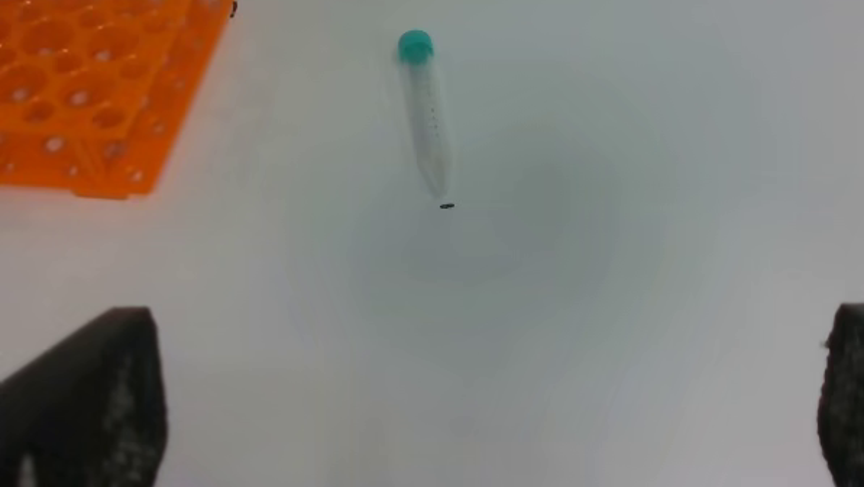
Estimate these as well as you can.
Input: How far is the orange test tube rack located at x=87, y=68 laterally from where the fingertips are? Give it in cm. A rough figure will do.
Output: Maybe 19 cm left.
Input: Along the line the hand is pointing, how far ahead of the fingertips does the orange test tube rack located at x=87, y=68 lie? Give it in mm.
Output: 350 mm ahead.
